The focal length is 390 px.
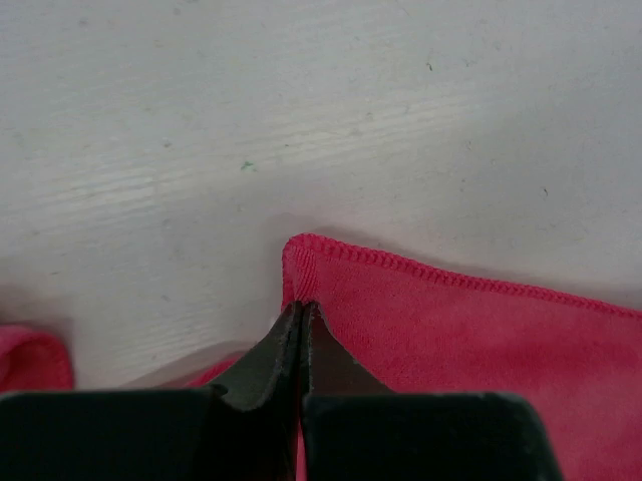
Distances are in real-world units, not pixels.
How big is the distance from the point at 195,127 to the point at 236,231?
45mm

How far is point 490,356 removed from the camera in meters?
0.178

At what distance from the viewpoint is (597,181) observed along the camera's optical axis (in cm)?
17.6

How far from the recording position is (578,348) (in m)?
0.183

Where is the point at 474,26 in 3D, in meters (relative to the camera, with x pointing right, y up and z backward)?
(0.061, 0.090, -0.161)

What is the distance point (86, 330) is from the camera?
0.537 ft

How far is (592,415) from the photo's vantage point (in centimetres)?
18.9

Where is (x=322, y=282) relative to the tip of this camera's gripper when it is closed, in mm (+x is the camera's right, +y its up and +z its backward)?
(6, 8, -15)

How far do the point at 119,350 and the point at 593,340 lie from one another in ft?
0.709

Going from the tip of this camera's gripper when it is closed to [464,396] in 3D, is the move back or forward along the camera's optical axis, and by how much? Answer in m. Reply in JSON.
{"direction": "back", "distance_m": 0.114}

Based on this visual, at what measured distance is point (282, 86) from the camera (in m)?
0.157

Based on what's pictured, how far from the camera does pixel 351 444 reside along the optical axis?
0.031 metres

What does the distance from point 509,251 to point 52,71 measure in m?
0.202

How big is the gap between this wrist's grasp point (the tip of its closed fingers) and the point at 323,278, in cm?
1.9

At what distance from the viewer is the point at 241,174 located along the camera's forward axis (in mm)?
161

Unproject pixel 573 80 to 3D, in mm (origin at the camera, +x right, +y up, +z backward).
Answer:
(107, 71, -168)

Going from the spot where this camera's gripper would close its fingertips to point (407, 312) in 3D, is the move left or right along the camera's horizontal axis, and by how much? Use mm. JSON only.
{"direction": "right", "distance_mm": 43}

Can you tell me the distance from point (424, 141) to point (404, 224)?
0.119ft

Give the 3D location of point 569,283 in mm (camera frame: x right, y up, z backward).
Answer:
(114, -19, -182)

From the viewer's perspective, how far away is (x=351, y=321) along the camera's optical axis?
0.168 meters

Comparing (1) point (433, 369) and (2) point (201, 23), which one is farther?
(1) point (433, 369)

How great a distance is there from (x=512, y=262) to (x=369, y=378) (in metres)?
0.125

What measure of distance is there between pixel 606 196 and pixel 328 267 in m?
0.132
